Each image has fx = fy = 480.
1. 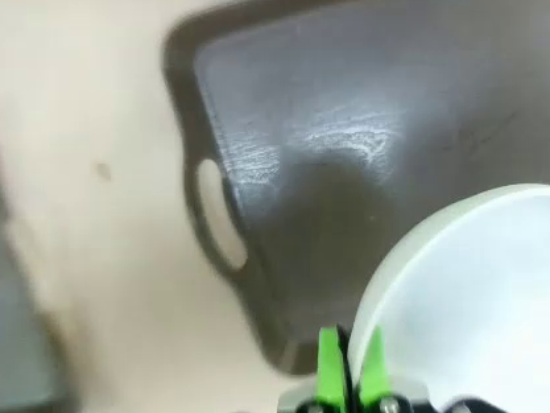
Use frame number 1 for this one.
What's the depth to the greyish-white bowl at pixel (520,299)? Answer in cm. Roughly 15.0 centimeters.
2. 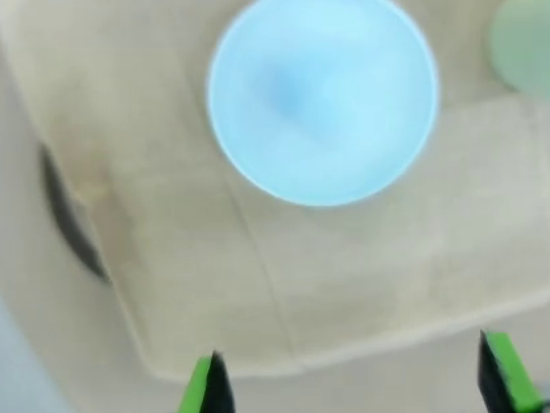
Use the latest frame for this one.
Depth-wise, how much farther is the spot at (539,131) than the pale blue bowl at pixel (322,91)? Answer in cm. Roughly 3.9 centimeters.
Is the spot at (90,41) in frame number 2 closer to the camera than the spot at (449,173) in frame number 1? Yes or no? Yes.
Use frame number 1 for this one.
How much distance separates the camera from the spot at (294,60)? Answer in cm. Roughly 33.7 centimeters.
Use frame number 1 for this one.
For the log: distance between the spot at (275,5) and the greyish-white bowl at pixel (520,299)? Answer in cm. Roughly 26.4 centimeters.
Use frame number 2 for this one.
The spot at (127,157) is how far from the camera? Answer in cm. Roughly 28.3 centimeters.
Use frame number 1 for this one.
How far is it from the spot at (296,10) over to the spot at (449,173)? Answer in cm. Roughly 17.5 centimeters.
